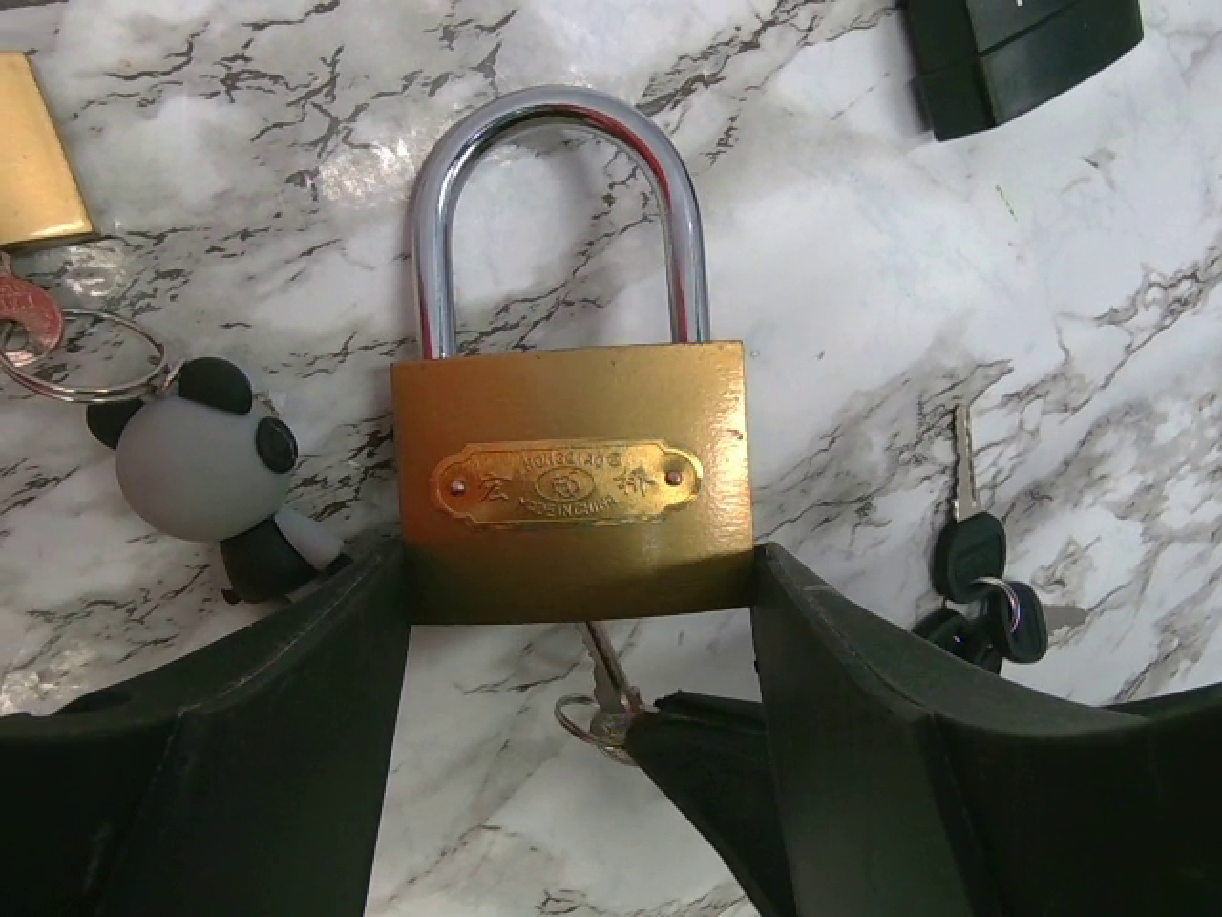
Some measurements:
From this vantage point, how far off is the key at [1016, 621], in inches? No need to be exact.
9 inches.
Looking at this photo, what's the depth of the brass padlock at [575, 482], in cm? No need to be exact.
Around 13 centimetres.
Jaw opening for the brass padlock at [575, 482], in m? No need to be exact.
It's about 0.06 metres across.
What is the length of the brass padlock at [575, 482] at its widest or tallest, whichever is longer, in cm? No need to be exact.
Somewhere around 10 centimetres.
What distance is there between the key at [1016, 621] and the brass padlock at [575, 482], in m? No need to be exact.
About 0.18 metres.
